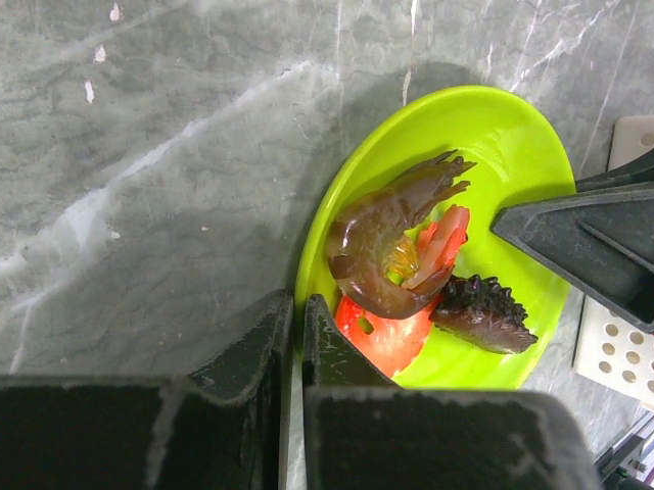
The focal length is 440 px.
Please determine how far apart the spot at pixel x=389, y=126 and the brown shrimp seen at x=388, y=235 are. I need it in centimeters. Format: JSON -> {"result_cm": 3.6}
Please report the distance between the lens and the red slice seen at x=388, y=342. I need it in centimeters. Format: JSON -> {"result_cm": 16.2}
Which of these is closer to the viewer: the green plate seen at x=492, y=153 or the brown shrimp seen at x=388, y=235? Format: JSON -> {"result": "brown shrimp"}
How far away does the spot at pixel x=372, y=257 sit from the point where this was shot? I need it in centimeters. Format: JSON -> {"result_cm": 14.7}
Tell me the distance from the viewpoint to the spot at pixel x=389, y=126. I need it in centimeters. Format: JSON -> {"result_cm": 14.5}
